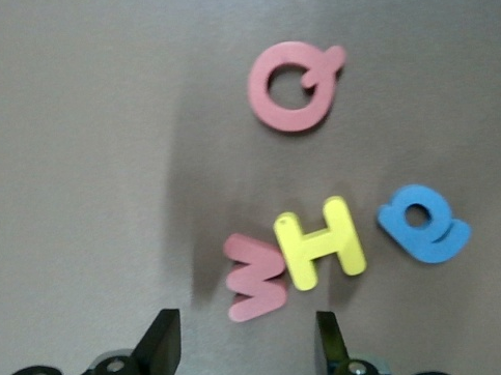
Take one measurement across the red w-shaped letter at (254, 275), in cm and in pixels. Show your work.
Physical span: about 3.2 cm
Edges: (252, 238), (258, 314)
Span in pixels = sqrt((258 - 252)^2 + (314 - 238)^2) = 76 px
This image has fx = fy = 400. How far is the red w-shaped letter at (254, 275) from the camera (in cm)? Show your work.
Depth = focal length * physical span / span in pixels = 400 * 3.2 / 76 = 16.8 cm
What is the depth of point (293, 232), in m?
0.159
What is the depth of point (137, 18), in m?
0.157
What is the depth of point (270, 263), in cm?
16.2
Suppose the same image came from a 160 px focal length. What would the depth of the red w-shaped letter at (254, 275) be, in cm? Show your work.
Depth = focal length * physical span / span in pixels = 160 * 3.2 / 76 = 6.7 cm
